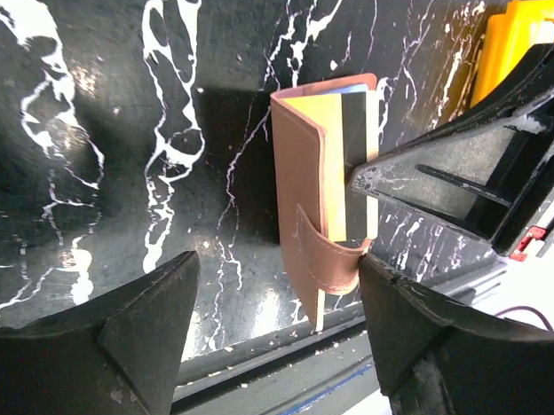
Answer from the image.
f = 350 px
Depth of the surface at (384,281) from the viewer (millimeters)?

108 mm.

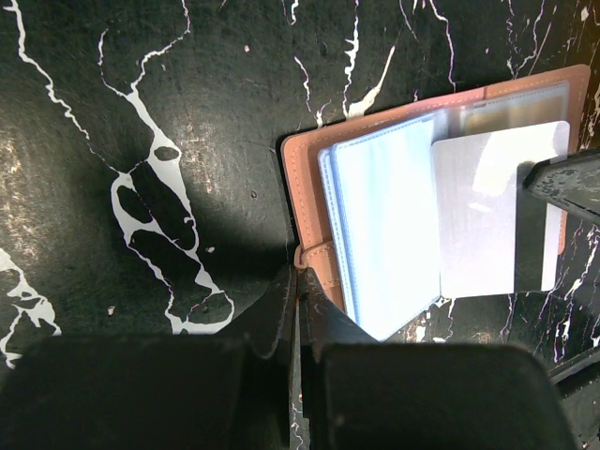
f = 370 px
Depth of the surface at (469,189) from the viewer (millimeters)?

163 mm.

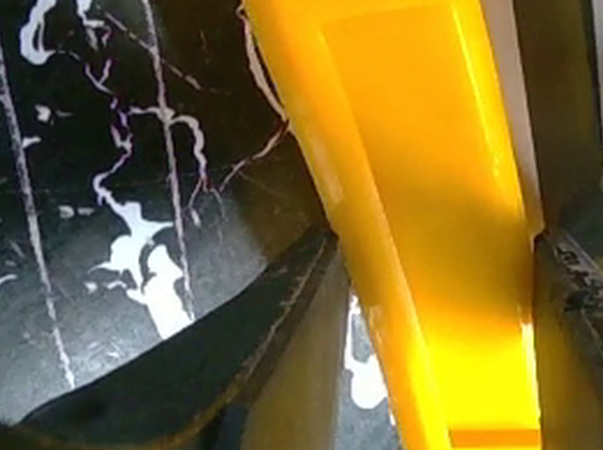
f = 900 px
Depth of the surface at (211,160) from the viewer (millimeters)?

149 mm.

